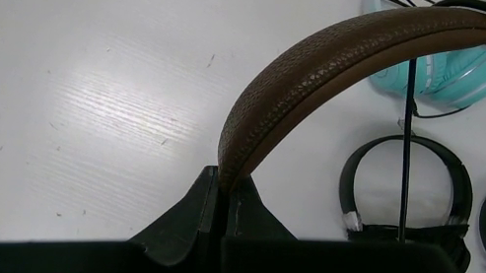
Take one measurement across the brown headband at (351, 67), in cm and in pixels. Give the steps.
True span: about 7.7 cm
Opposite edges: (219, 142), (456, 9)
Apparent span = sqrt((456 - 219)^2 + (142 - 9)^2) = 272 px
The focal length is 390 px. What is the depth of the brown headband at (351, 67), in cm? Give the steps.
Depth = focal length * true span / apparent span = 390 * 7.7 / 272 = 11.0 cm
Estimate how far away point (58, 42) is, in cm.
40.4
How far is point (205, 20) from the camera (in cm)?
42.3
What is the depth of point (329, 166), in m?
0.435
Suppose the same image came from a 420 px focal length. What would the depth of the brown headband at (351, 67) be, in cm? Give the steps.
Depth = focal length * true span / apparent span = 420 * 7.7 / 272 = 11.9 cm
